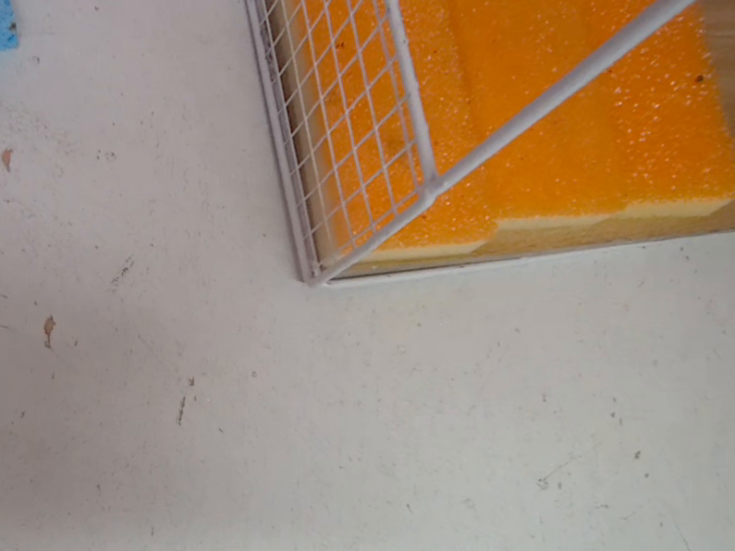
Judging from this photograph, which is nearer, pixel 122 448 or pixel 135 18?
pixel 122 448

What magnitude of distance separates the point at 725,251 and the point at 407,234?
0.214 metres

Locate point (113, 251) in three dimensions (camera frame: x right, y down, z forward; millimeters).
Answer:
(-96, -10, 225)

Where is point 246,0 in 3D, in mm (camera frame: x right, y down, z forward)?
(-56, -112, 288)

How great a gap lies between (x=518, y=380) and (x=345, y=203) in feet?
0.396

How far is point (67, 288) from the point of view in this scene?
21.2cm

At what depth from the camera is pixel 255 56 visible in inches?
11.15

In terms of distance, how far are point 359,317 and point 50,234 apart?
130mm

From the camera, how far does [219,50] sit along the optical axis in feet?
0.901

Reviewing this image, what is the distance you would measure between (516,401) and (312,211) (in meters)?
0.122

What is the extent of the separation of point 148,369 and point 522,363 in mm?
170

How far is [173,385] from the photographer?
0.222m

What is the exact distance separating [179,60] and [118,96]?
3.2 centimetres

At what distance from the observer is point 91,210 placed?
0.225 m

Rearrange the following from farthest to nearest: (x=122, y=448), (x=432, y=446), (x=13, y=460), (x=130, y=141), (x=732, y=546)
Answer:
(x=732, y=546) > (x=432, y=446) > (x=130, y=141) > (x=122, y=448) > (x=13, y=460)

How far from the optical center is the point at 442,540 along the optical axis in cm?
26.1

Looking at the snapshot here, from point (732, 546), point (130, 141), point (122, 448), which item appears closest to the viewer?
point (122, 448)

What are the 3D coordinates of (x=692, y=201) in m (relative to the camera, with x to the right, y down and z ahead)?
(0.137, -0.027, 0.338)

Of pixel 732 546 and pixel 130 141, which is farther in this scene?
pixel 732 546

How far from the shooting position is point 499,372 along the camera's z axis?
299mm

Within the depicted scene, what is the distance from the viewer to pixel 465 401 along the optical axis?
28.6cm

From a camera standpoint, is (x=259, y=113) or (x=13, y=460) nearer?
(x=13, y=460)

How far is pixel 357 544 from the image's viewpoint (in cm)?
24.1
